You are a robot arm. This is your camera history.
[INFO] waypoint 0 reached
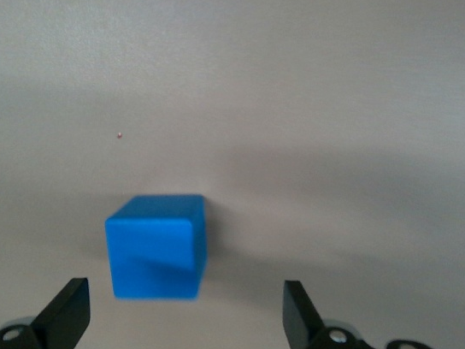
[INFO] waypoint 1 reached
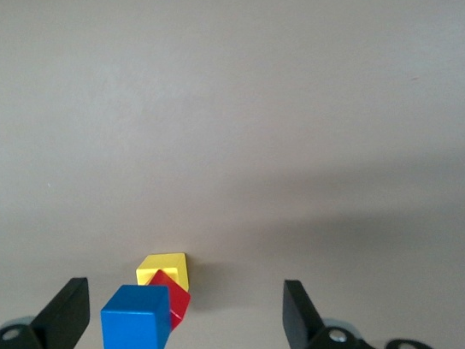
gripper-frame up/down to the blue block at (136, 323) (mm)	down 92
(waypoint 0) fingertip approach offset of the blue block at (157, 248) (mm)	21
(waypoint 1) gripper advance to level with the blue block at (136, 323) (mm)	117
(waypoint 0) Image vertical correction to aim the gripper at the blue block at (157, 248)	up
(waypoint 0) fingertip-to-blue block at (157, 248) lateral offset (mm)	left 19
